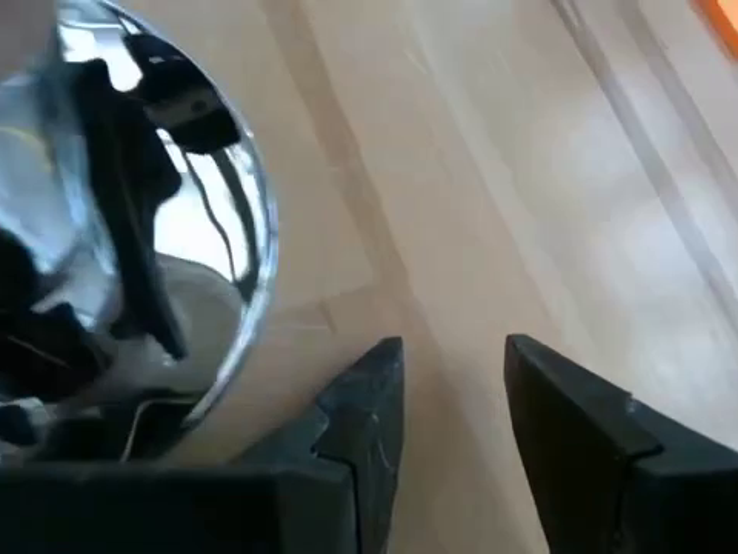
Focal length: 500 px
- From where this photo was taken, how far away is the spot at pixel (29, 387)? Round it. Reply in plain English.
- The spot at pixel (29, 387) is at a depth of 9 cm.
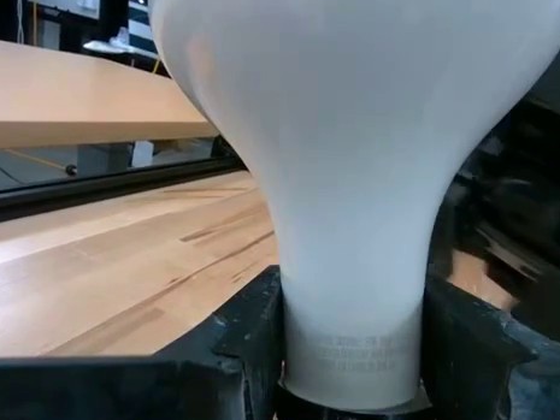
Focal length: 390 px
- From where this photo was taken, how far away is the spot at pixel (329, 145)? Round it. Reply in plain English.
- The spot at pixel (329, 145) is at a depth of 6 cm.
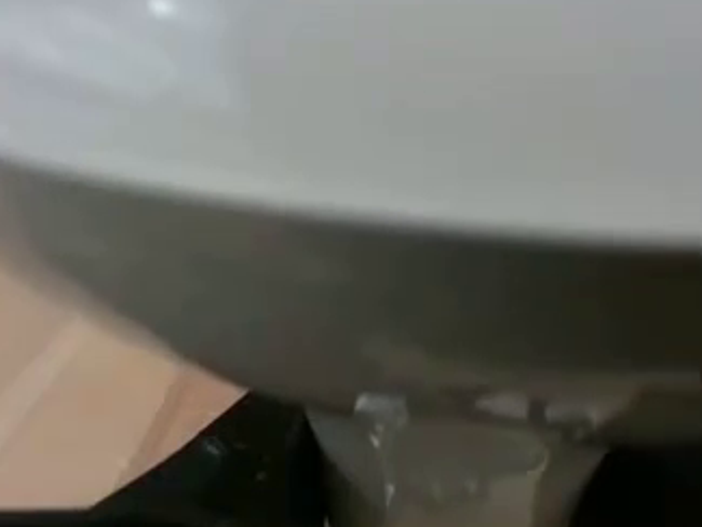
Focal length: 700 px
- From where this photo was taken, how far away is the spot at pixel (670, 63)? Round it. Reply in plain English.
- The spot at pixel (670, 63) is at a depth of 4 cm.
